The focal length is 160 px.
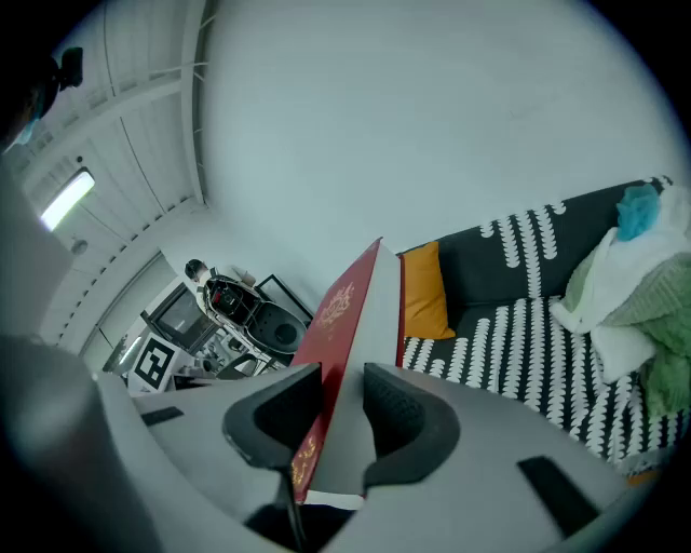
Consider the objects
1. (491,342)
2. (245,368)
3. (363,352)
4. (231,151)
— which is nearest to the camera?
(363,352)

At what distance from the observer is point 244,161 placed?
0.832m

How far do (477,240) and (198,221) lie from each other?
99.86 inches

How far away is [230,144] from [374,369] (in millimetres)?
1417

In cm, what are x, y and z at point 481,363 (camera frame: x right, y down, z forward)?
(39.7, 25.8, 37.4)

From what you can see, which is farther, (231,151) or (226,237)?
(226,237)

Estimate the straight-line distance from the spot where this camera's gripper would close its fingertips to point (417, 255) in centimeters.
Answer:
51.1

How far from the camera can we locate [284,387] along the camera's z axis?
0.215 feet

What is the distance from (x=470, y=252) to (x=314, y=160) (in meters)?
0.731

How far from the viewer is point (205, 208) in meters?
1.566

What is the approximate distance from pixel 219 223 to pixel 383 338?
233.7 centimetres

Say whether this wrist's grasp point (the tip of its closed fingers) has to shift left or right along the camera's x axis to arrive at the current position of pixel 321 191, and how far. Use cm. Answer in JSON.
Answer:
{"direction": "left", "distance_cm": 11.9}

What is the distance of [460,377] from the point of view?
1.258 feet

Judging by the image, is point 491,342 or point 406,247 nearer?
point 491,342

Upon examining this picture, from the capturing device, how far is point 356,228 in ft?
2.496

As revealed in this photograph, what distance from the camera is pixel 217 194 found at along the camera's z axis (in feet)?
4.128

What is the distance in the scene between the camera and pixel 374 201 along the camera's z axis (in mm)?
627

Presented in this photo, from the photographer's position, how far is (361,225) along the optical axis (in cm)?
73.6

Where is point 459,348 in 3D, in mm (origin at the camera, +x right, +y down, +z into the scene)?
(373, 238, 459)

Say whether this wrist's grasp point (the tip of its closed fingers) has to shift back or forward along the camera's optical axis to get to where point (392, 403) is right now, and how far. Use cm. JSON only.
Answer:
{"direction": "back", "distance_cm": 3.7}

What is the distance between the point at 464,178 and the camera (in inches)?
15.48

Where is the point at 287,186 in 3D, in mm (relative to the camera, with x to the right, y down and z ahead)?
(-331, -502, 809)

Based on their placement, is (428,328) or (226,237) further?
(226,237)

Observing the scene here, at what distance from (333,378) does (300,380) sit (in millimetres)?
33

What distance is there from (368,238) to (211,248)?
192.2 centimetres

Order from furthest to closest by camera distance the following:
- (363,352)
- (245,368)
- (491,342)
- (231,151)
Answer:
(245,368), (231,151), (491,342), (363,352)

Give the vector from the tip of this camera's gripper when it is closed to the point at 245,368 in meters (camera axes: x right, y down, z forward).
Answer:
(-1.020, 0.873, 1.260)
